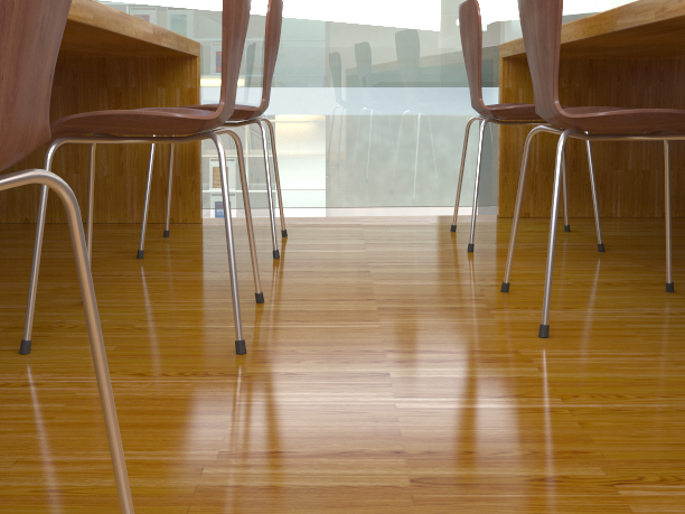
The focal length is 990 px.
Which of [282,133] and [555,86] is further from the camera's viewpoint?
[282,133]

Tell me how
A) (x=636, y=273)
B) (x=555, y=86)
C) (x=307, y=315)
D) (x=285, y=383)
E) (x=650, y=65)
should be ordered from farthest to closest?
(x=650, y=65)
(x=636, y=273)
(x=307, y=315)
(x=555, y=86)
(x=285, y=383)

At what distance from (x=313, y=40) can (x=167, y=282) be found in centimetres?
141

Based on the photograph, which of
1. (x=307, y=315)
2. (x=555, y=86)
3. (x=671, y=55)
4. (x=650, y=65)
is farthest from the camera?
(x=650, y=65)

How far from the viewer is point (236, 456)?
120 centimetres

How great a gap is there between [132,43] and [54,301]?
72 centimetres

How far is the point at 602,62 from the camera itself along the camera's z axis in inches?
134

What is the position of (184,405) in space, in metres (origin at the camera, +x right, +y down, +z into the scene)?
(-0.22, 0.21, 1.39)

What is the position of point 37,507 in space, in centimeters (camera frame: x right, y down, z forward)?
(-32, 26, 105)

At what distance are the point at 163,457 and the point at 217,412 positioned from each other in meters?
0.17

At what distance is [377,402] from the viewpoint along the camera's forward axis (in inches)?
55.3

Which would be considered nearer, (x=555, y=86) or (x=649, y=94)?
(x=555, y=86)

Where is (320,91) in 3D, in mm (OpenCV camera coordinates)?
(-76, -577, 3430)

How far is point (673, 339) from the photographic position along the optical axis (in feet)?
5.77

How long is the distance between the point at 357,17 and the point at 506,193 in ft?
2.64

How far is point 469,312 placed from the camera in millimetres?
1972

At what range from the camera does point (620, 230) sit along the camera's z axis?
318 cm

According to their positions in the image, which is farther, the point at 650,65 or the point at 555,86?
the point at 650,65

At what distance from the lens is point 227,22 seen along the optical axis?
163 centimetres

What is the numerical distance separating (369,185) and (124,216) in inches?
33.6

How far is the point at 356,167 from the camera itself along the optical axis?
3481mm

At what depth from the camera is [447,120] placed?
348 centimetres

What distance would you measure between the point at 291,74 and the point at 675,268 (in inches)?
59.8
